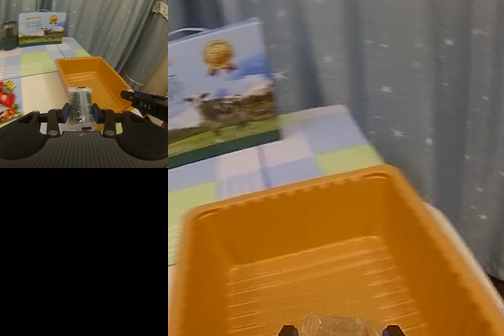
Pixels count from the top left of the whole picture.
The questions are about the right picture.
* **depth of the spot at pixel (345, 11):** 78 centimeters
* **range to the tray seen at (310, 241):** 39 centimeters
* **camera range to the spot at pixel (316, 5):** 76 centimeters
